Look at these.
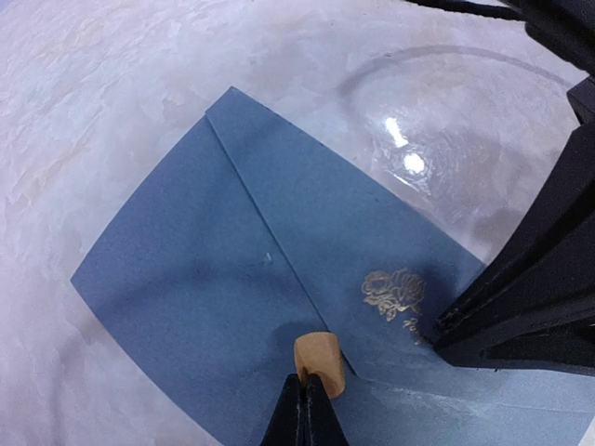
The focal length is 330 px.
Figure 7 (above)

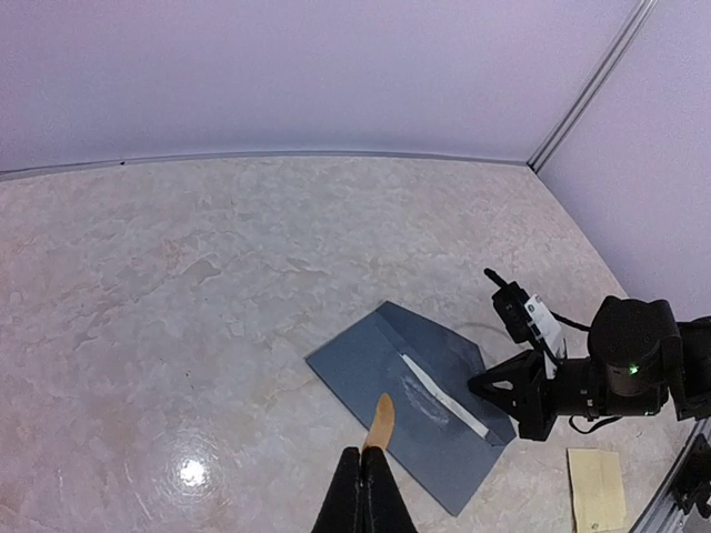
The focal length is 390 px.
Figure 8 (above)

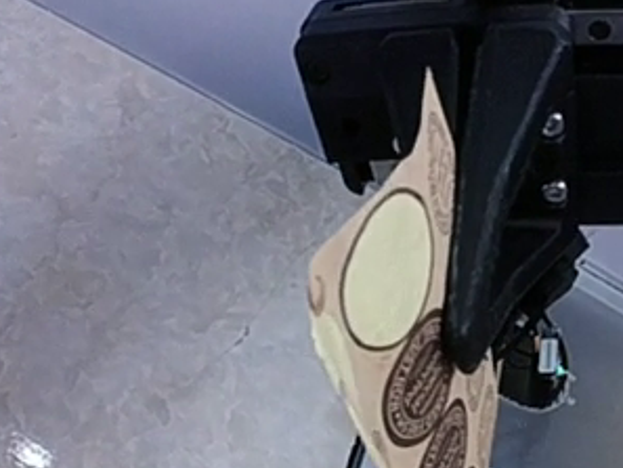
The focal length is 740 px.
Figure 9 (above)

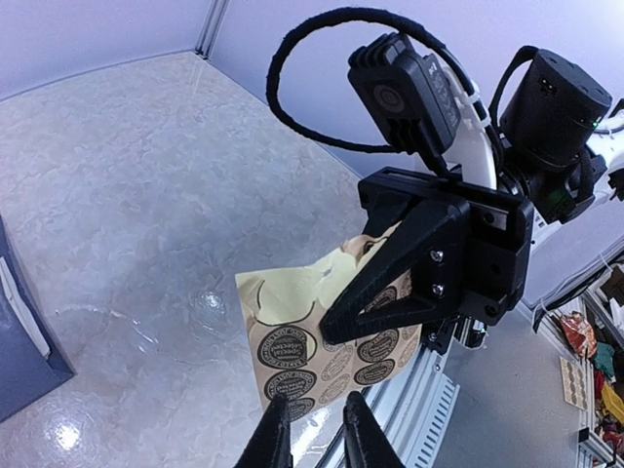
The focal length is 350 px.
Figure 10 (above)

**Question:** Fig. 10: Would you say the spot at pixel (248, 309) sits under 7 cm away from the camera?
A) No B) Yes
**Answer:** A)

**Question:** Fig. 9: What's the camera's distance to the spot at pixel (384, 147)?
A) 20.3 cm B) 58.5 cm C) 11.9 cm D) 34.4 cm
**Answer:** A)

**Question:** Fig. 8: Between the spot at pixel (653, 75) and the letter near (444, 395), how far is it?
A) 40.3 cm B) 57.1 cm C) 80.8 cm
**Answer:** C)

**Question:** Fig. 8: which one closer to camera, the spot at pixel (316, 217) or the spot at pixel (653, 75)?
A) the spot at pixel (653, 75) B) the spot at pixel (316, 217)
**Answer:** B)

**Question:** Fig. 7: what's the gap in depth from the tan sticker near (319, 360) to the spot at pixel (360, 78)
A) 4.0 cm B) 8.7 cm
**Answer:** A)

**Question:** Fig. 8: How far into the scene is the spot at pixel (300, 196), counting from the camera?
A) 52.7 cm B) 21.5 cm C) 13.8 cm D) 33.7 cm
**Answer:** A)

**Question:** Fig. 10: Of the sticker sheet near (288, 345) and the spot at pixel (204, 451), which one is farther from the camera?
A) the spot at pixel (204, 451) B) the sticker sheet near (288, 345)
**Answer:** A)

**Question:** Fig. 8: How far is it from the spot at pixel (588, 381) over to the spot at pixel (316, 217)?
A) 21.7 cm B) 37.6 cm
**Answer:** B)

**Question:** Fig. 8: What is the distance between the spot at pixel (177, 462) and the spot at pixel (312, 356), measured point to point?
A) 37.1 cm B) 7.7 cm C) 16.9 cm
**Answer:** C)

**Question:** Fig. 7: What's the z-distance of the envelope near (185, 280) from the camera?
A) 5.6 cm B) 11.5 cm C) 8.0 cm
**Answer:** B)

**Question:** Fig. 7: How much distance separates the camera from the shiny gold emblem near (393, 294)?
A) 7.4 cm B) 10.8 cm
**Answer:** B)

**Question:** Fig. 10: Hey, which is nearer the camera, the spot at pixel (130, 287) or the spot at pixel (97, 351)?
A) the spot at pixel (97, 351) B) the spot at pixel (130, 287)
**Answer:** A)

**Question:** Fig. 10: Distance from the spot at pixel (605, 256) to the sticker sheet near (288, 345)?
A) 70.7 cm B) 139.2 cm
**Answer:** A)

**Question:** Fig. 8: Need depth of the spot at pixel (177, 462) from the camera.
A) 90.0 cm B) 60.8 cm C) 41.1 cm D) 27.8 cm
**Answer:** D)

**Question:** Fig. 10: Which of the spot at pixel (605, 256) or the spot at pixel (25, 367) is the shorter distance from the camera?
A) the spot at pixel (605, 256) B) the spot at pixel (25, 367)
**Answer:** B)

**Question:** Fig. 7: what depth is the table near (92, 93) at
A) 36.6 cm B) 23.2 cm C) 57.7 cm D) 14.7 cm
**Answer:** D)

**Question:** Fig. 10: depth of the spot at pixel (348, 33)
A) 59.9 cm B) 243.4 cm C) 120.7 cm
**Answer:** A)

